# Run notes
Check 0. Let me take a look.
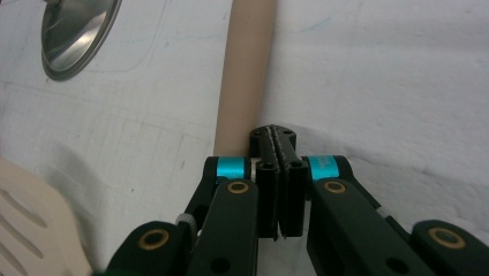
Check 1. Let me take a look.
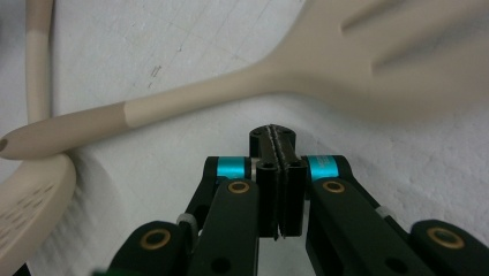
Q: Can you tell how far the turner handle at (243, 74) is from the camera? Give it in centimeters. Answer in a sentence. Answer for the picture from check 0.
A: I'd estimate 11.2 cm.
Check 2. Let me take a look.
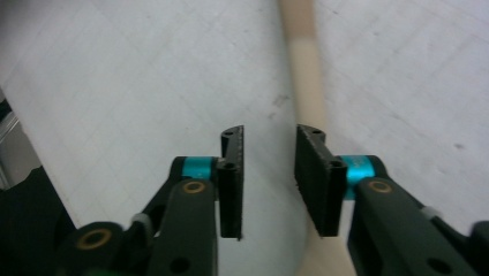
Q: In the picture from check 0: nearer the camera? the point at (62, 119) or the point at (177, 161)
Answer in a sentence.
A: The point at (177, 161) is nearer the lens.
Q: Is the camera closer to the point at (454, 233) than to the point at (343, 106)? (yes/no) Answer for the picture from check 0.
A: Yes.
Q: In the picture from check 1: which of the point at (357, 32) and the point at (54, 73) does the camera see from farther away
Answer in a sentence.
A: The point at (54, 73) is more distant.
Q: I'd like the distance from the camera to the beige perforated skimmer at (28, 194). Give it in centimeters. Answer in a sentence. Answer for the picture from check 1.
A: I'd say 16.9 cm.
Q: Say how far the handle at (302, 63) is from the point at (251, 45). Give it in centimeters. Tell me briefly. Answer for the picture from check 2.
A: Around 3.4 cm, point to point.
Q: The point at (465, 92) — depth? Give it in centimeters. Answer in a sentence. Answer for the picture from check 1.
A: The depth is 8.2 cm.
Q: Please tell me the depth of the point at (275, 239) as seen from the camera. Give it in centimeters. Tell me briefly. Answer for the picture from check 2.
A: Roughly 13.1 cm from the viewpoint.
